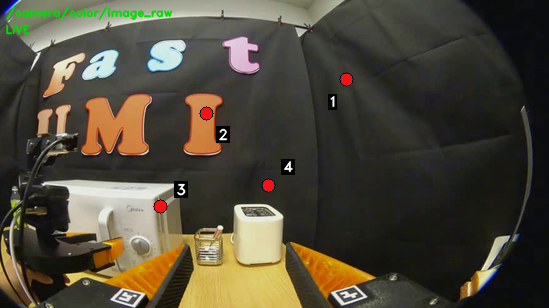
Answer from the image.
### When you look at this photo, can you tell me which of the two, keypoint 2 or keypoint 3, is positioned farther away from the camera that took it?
Keypoint 2.

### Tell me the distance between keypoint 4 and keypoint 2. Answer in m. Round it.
About 0.44 m.

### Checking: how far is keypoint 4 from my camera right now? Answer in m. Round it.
About 0.84 m.

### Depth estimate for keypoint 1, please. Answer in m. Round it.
About 0.83 m.

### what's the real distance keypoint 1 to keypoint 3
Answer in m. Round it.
About 0.91 m.

